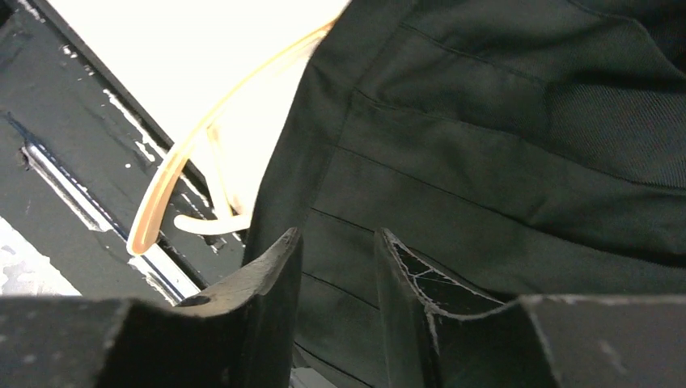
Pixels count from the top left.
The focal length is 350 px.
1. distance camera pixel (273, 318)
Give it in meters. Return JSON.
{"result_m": 0.083}
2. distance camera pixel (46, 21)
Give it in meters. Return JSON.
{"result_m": 0.211}
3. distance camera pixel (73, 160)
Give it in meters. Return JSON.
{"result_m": 0.224}
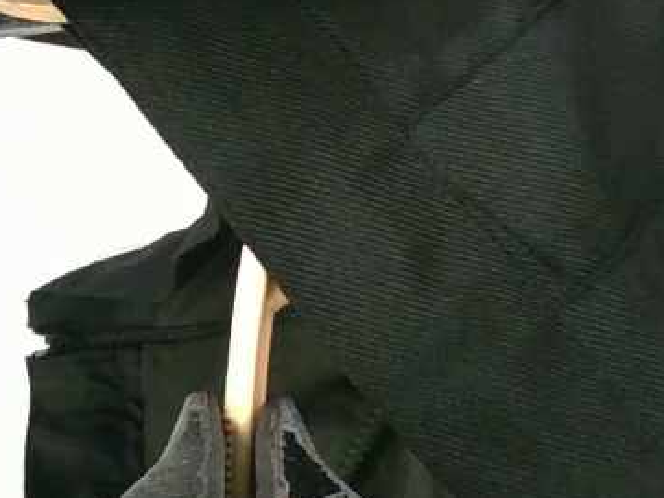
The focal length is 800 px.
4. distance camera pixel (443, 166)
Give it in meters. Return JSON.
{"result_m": 0.151}
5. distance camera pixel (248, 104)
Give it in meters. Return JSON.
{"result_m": 0.142}
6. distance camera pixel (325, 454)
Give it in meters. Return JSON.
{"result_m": 0.257}
